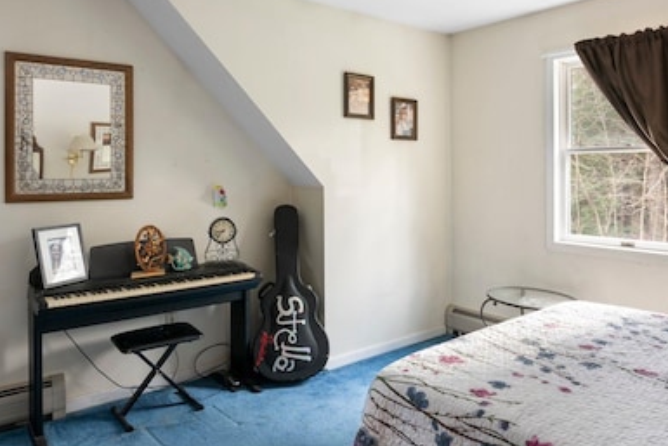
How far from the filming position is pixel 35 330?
2.61 m

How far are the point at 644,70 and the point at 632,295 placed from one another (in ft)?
4.40

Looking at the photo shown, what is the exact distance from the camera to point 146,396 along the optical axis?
3247 millimetres

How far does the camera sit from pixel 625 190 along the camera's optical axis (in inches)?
126

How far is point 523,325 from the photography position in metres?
2.19

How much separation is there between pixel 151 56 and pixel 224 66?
50 cm

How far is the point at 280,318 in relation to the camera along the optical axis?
337 centimetres

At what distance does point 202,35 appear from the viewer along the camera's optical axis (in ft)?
9.51

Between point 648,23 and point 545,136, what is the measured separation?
0.92m

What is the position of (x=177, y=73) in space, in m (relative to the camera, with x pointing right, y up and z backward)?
(-0.95, 0.93, -3.25)

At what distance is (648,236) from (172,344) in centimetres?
280

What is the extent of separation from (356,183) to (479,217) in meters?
1.06

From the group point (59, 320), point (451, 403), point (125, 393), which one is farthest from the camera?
point (125, 393)

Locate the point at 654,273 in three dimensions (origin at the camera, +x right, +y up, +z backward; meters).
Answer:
(1.88, -0.29, -3.00)

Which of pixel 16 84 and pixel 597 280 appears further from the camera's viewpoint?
pixel 597 280

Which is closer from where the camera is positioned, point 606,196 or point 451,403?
point 451,403

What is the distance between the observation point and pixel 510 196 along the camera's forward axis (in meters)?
3.75

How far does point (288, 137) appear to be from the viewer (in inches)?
130

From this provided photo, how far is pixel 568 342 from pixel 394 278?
6.56 feet

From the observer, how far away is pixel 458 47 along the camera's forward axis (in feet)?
13.2

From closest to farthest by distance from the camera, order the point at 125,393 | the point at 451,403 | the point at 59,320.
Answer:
the point at 451,403 < the point at 59,320 < the point at 125,393

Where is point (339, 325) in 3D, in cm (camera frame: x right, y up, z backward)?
(5, -68, -367)
